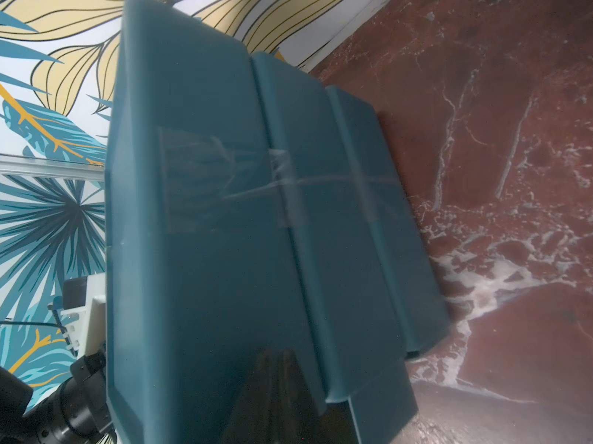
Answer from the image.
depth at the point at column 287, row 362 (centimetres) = 8.4
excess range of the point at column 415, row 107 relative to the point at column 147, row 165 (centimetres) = 15.9
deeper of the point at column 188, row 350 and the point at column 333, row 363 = point at column 333, row 363
